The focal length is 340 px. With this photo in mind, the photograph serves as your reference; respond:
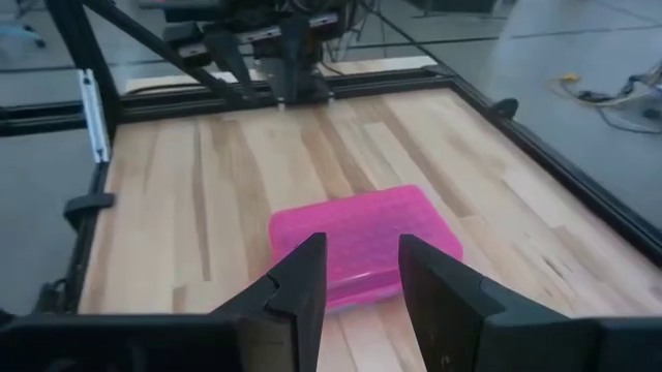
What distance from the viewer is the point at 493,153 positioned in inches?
24.86

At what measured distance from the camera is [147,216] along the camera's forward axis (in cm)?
47.0

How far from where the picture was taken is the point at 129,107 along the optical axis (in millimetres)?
638

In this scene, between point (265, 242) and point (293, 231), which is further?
point (265, 242)

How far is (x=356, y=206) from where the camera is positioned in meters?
0.42

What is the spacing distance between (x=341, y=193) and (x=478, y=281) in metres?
0.46

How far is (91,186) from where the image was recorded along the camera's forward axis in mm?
506

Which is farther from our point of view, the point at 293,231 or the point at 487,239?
the point at 487,239

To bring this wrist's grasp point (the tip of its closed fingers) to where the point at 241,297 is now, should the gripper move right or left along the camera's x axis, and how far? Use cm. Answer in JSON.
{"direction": "left", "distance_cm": 2.8}

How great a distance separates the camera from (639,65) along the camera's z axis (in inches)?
129.79

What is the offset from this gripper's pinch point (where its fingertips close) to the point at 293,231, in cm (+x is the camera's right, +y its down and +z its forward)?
(-5.6, 3.1, 27.9)

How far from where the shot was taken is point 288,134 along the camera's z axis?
0.63 m

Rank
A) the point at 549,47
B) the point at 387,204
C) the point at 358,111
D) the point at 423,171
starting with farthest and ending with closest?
the point at 549,47 → the point at 358,111 → the point at 423,171 → the point at 387,204

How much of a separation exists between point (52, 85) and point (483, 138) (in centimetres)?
306.0

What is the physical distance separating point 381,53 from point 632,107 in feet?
6.96

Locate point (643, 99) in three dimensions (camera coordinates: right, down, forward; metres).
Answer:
(2.477, -0.712, 2.639)

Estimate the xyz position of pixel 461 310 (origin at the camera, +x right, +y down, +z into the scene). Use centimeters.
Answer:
(2.5, 2.4, 6.5)

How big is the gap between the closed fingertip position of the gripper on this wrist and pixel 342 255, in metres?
0.27

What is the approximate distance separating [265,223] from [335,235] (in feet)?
0.43

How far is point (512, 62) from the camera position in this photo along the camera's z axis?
3224 millimetres

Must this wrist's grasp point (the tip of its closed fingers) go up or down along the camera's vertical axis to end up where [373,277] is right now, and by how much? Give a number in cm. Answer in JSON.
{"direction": "down", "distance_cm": 7.5}

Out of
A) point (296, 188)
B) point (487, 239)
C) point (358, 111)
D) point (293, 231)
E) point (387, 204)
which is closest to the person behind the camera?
point (293, 231)

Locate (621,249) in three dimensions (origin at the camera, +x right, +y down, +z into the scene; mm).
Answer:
(417, 87, 478)

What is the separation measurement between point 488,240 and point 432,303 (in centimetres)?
44.7

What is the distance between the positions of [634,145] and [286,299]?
3.11 m

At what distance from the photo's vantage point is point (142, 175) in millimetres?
529

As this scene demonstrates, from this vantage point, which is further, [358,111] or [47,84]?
[47,84]
